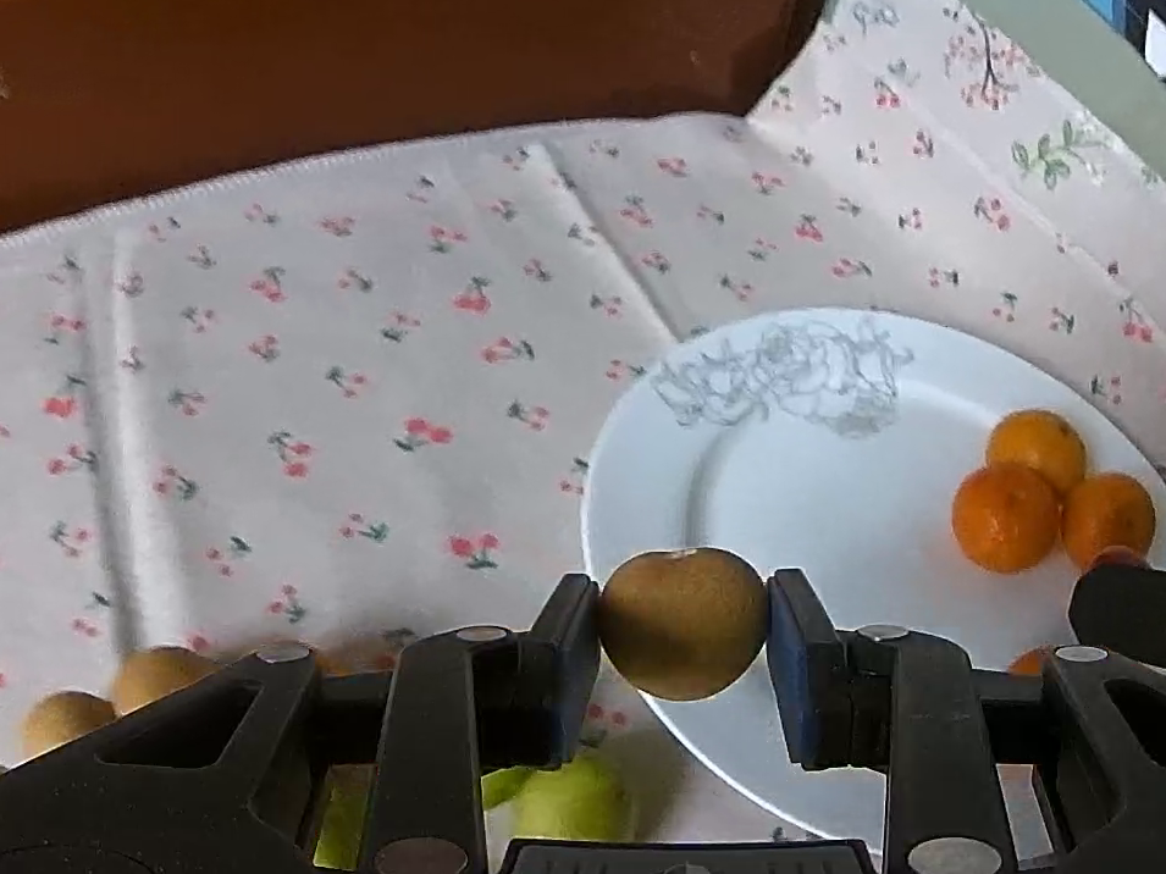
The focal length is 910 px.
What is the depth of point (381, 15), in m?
0.34
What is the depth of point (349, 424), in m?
0.28
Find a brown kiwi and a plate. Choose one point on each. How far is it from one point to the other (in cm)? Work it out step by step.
Brown kiwi: pixel (685, 619), depth ≈ 14.1 cm
Plate: pixel (807, 437), depth ≈ 30.6 cm
Gap across the image ≈ 4.4 cm
Depth gap = 30.6 - 14.1 = 16.5 cm
Total distance = sqrt(gap across the image^2 + depth gap^2) = sqrt(4.4^2 + 16.5^2) = 17.1 cm
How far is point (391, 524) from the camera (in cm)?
25.7
